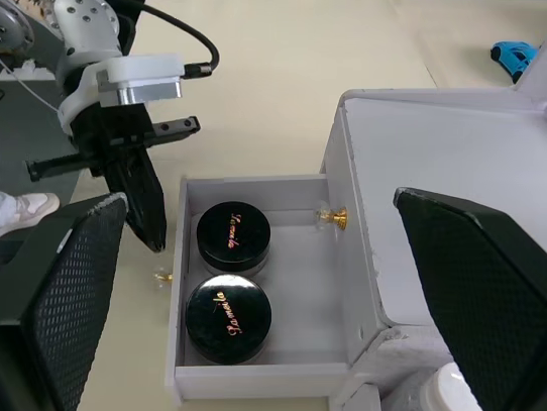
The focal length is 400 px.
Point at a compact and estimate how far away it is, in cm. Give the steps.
Location: (227, 308)
Edges: (228, 275), (228, 364)
Apparent span = 364 - 275 = 89 px
Actual span: about 5.3 cm
Distance = focal length * actual span / apparent span = 400 * 5.3 / 89 = 23.8 cm
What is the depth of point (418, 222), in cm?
9.3
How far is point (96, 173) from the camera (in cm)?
29.3
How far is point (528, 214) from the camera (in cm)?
20.4
